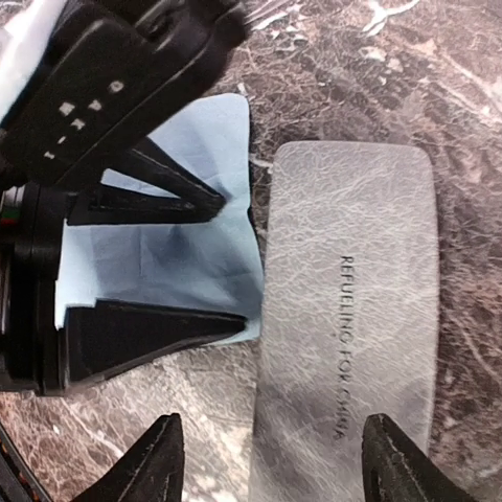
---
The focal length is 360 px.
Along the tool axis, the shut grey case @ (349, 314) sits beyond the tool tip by 4 cm.
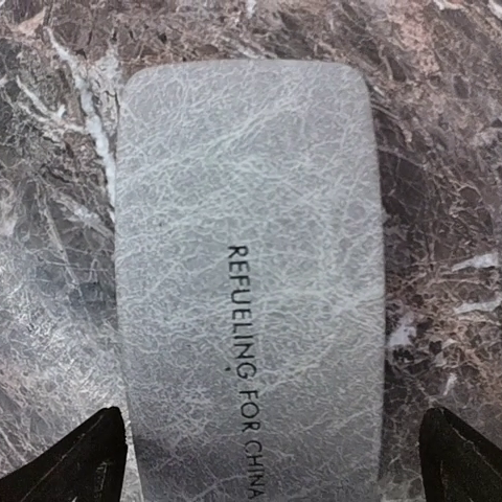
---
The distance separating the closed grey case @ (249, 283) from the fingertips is 5 cm.
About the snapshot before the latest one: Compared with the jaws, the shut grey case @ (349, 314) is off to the right.
